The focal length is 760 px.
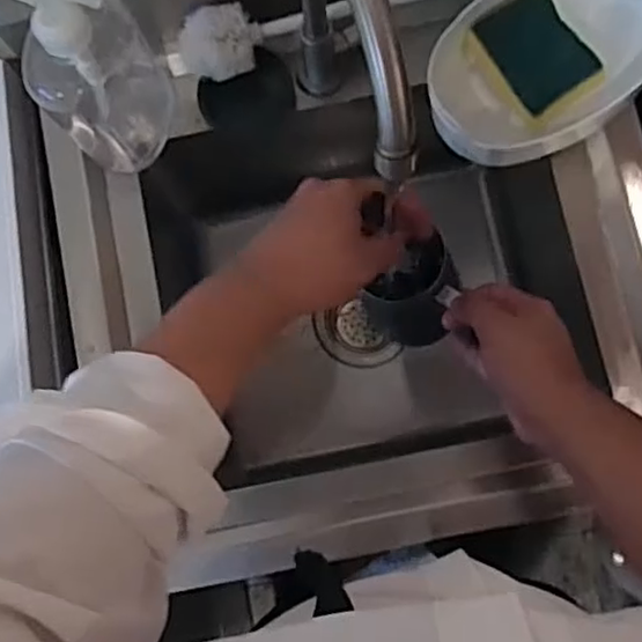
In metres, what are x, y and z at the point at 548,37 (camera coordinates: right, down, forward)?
(0.186, -0.231, 0.615)

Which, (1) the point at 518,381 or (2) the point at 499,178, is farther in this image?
(2) the point at 499,178

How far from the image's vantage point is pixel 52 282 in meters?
0.642

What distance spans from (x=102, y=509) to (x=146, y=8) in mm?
466

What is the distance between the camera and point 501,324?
527 millimetres

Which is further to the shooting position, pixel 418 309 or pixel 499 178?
pixel 499 178

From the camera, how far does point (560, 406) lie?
49.2 centimetres

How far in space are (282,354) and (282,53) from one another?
344 mm

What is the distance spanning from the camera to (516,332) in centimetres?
51.9

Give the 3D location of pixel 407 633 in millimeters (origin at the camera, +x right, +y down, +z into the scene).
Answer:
(30, 108, 262)

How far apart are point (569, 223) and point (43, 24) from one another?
428mm

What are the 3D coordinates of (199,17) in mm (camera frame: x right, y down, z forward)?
(-98, -245, 607)

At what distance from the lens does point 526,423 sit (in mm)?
520

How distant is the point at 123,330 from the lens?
0.629 metres

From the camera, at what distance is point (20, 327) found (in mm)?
596

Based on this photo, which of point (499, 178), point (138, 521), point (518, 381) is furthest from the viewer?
point (499, 178)

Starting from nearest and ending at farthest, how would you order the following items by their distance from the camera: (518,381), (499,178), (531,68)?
(518,381) < (531,68) < (499,178)

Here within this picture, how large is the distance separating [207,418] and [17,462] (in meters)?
0.099

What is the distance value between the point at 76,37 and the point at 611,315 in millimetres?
459

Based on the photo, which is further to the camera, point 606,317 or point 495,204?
point 495,204

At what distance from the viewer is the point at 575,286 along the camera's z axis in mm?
634

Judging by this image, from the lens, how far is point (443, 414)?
849 millimetres

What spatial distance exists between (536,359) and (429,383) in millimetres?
342
